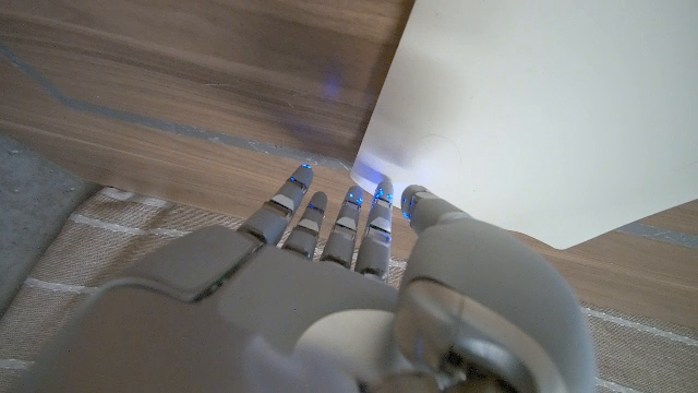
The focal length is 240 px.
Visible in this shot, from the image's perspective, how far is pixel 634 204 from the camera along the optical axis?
0.195 metres

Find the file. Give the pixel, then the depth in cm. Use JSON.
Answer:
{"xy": [524, 109], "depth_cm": 14.6}

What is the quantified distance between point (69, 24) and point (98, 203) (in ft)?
1.413

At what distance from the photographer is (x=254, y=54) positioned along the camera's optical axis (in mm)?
156

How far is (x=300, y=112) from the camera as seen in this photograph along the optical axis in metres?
0.191

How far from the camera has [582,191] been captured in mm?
193

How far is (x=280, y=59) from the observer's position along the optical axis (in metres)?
0.155

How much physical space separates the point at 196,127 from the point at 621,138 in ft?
1.083

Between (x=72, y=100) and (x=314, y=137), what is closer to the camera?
(x=314, y=137)

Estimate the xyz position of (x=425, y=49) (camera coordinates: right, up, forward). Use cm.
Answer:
(3.9, 7.6, 12.9)

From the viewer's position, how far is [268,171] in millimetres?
285

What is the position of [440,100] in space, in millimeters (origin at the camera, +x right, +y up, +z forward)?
(54, 60, 153)

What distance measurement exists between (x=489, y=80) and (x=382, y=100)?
0.204 ft

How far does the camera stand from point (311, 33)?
137 mm

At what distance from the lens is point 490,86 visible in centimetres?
13.8

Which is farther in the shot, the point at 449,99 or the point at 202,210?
the point at 202,210

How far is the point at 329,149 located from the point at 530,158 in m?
0.157
